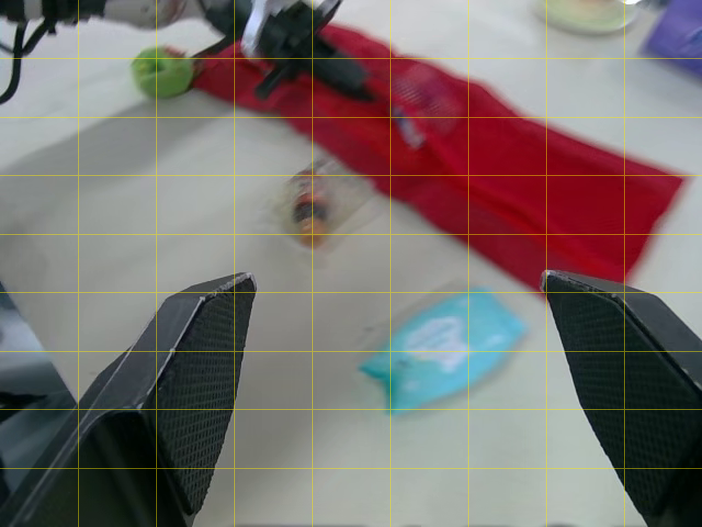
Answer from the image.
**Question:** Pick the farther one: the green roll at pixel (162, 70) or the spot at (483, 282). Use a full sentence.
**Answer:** Out of the green roll at pixel (162, 70) and the spot at (483, 282), the one further from the camera is the green roll at pixel (162, 70).

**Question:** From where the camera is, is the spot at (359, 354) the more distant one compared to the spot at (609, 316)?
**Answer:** yep

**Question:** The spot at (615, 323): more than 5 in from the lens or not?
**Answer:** nope

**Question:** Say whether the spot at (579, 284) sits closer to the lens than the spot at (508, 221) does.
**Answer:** yep

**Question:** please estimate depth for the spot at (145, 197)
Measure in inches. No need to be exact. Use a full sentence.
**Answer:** The spot at (145, 197) sits 13 in from the camera.

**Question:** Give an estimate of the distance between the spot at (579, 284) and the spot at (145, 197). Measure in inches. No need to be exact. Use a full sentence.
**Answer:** The 3D distance between the spot at (579, 284) and the spot at (145, 197) comes to 13 in.

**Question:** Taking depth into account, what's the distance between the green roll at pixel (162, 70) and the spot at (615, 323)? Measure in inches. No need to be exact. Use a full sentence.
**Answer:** The Euclidean distance from the green roll at pixel (162, 70) to the spot at (615, 323) measures 18 in.

